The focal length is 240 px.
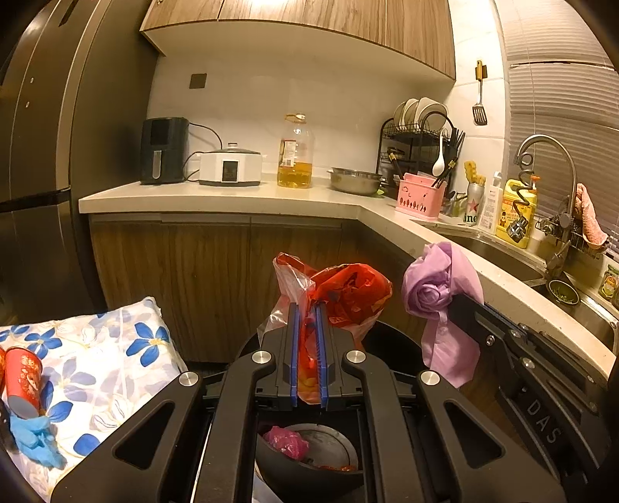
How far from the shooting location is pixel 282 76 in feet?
3.249

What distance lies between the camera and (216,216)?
2.212 ft

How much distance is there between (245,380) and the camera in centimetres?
6.7

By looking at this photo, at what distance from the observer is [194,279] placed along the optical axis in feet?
2.387

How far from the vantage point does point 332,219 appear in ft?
2.477

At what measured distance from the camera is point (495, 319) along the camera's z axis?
0.092 meters

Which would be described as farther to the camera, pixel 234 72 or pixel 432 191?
pixel 234 72

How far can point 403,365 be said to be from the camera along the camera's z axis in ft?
0.900

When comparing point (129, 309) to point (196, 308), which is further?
point (196, 308)

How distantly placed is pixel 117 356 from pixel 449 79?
157.2cm

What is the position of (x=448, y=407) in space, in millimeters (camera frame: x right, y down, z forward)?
(43, 47, 52)

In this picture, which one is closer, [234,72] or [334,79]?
[234,72]

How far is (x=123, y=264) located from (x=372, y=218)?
82.9cm

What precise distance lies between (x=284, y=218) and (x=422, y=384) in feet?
2.253

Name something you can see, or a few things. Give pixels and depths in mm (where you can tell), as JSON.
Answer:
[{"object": "blue glove", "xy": [35, 441]}, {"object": "crumpled red plastic bag", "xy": [348, 298], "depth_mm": 116}, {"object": "black trash bin", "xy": [310, 461]}, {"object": "floral cloth", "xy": [101, 360]}, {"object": "red paper cup", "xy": [23, 379]}]

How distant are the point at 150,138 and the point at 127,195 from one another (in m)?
0.358

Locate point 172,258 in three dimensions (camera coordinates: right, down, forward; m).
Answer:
(-0.438, 0.018, 0.686)

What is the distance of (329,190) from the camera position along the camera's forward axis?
1.059m
